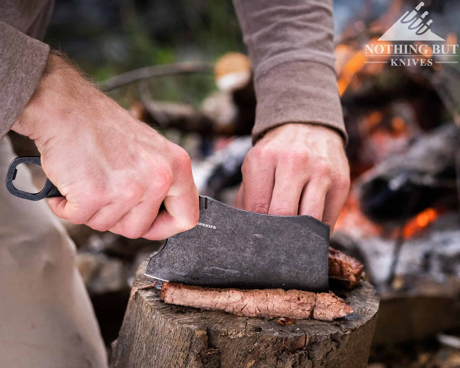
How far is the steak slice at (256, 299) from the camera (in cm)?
57.2
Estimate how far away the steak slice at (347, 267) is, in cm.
61.9
